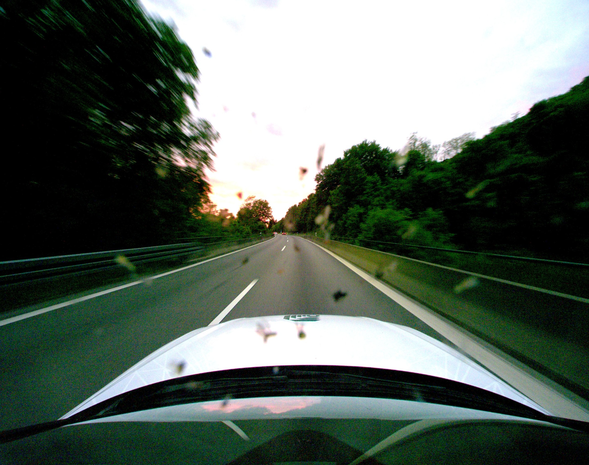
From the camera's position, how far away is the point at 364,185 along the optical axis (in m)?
44.1

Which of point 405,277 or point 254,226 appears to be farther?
point 254,226

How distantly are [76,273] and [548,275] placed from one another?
38.5m

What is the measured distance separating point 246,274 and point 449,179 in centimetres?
4813

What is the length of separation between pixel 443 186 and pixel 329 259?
37590 mm

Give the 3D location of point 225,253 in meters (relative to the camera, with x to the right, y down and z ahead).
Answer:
(-5.22, 1.62, 15.84)

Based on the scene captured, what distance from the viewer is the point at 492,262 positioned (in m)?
29.0

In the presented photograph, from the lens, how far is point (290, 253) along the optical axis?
15650 mm

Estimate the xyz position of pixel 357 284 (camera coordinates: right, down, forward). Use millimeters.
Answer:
(1735, 1546, 6466)

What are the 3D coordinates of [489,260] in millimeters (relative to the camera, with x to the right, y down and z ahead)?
(25899, 4010, 29930)

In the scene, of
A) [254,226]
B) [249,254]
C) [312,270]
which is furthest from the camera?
[254,226]

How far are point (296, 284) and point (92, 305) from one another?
4.79 meters

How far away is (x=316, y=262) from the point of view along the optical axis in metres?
11.2

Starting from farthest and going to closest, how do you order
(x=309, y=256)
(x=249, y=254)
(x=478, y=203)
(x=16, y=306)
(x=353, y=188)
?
(x=353, y=188) > (x=478, y=203) > (x=249, y=254) > (x=309, y=256) > (x=16, y=306)

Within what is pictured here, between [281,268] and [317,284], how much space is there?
11.0 feet

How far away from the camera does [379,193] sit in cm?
3962

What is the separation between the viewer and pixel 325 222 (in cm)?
6728

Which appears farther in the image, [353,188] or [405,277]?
[353,188]

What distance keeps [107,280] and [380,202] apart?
1427 inches

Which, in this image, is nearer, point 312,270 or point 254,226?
point 312,270

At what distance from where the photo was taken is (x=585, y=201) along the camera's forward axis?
30016mm

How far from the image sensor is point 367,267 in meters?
8.63

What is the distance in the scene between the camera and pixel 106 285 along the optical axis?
21.7 ft
